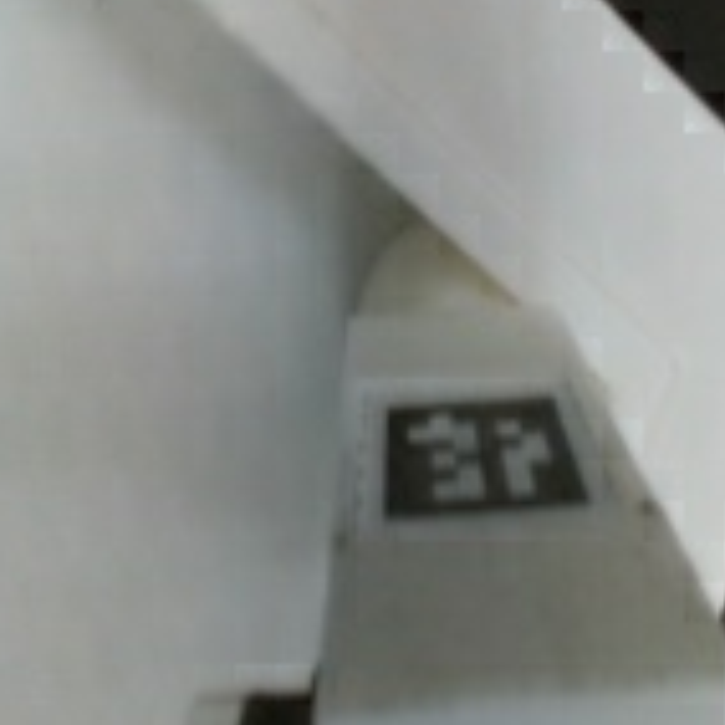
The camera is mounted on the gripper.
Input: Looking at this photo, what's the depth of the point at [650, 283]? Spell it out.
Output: twelve centimetres
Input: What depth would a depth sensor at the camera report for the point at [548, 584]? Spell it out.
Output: seven centimetres
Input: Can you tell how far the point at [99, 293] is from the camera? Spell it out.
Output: fifteen centimetres
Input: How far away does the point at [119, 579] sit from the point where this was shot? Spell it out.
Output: sixteen centimetres
